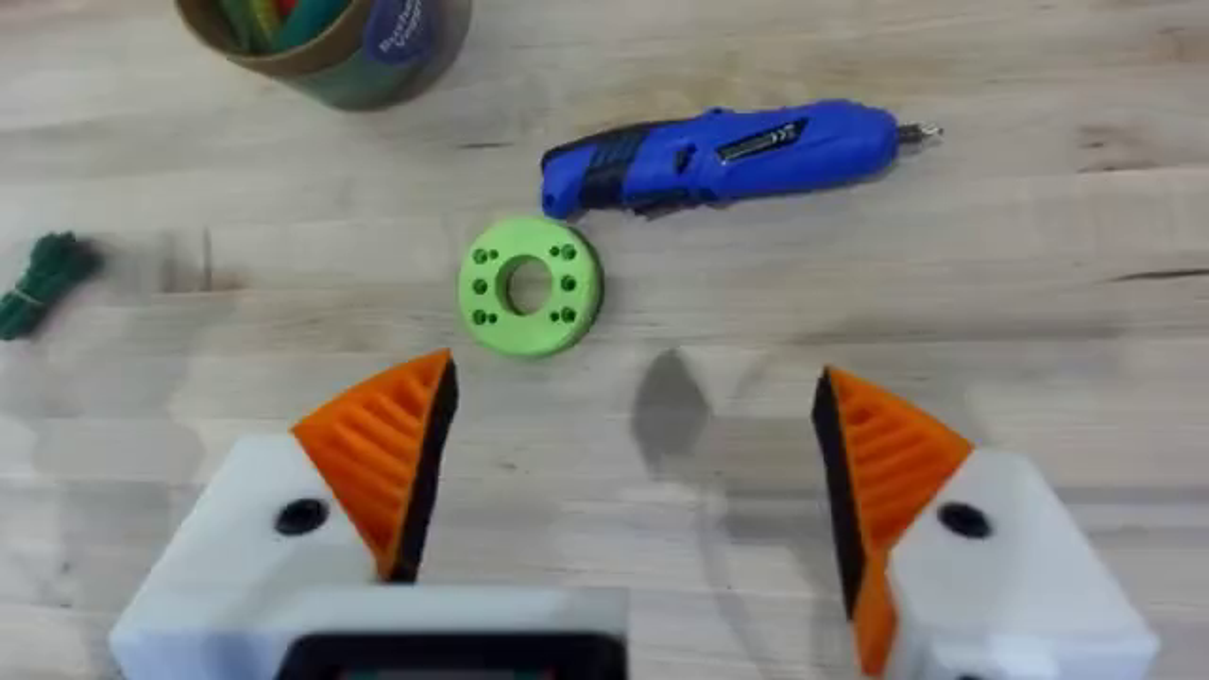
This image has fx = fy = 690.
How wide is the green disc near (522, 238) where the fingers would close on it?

Around 8.9 cm across.

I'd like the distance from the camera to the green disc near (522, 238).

It's roughly 42.7 cm from the lens.

